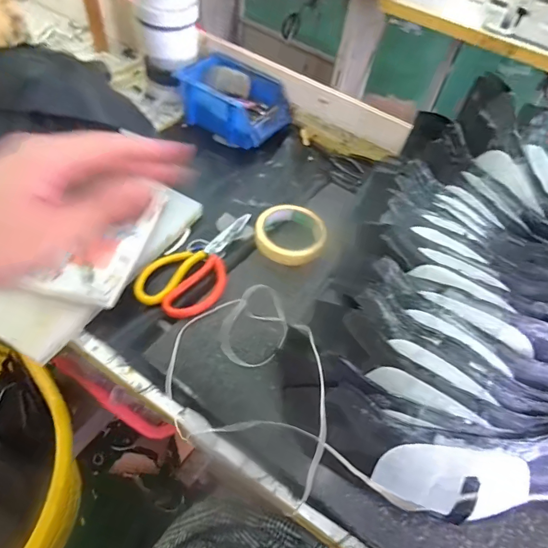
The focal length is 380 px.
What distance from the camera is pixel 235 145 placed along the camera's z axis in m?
0.711

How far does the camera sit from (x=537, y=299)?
42.9 centimetres

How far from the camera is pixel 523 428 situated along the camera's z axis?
13.77 inches

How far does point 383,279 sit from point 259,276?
0.157 m

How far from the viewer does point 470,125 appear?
59.9cm

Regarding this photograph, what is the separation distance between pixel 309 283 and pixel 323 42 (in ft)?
6.409

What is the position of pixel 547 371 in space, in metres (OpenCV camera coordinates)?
(0.280, 0.101, 0.384)

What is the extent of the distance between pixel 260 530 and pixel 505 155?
0.581m

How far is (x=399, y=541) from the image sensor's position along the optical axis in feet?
1.072

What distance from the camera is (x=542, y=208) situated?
511mm

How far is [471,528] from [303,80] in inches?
27.47

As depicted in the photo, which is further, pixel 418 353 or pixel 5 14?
pixel 5 14

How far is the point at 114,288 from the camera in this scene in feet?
1.472

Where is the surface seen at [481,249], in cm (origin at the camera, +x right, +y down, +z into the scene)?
(25.1, -2.7, 46.5)

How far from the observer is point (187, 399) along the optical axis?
39.4cm

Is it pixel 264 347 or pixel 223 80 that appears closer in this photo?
pixel 264 347

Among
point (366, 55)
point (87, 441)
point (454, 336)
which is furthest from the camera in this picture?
point (366, 55)

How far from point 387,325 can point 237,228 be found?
0.858ft

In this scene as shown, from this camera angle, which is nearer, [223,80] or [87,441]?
[223,80]

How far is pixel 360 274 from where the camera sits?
0.476 meters

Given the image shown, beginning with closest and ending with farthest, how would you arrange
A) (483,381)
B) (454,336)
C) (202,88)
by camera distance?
(483,381), (454,336), (202,88)

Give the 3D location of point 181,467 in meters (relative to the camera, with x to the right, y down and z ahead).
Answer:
(-0.256, 0.536, 1.008)

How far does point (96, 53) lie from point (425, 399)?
0.934 m
